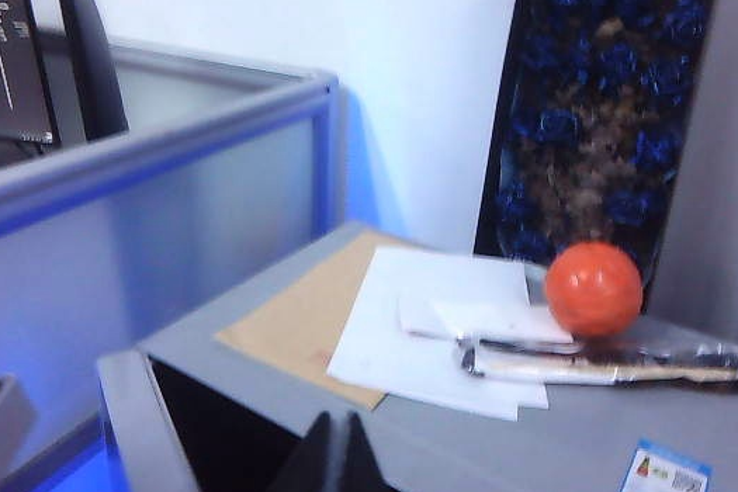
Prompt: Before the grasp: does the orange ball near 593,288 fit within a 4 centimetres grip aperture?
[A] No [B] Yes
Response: A

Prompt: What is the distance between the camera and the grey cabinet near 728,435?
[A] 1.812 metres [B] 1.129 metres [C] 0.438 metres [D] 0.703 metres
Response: C

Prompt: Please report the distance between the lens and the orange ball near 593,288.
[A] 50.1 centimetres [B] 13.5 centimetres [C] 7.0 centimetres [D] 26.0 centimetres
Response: A

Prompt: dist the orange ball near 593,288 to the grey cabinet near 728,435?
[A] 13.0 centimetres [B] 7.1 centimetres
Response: A

